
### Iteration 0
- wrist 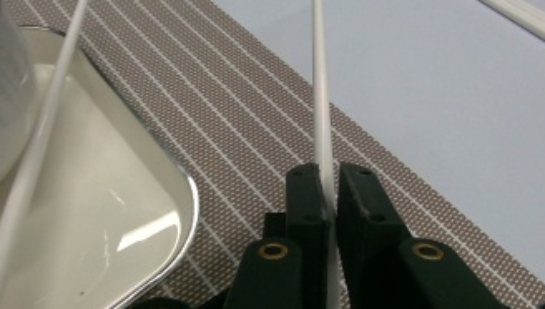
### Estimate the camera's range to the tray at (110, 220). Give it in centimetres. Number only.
14.6

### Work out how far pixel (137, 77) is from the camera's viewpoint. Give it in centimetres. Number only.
19.4


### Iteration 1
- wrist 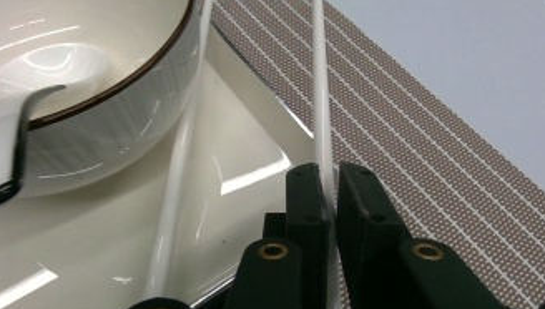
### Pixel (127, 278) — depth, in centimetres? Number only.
13.3

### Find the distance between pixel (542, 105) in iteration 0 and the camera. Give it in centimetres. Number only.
19.5

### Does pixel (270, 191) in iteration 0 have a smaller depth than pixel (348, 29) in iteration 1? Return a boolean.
true

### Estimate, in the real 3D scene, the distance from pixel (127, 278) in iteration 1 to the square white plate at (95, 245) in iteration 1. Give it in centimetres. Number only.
1.9

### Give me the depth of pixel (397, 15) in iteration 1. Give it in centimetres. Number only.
23.4

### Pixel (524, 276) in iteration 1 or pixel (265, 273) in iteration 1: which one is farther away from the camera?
pixel (524, 276) in iteration 1

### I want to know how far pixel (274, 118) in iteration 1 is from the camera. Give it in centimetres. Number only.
16.6

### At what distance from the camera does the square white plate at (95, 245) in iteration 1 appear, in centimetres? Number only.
13.9

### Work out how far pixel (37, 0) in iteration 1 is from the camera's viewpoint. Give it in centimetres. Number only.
15.9

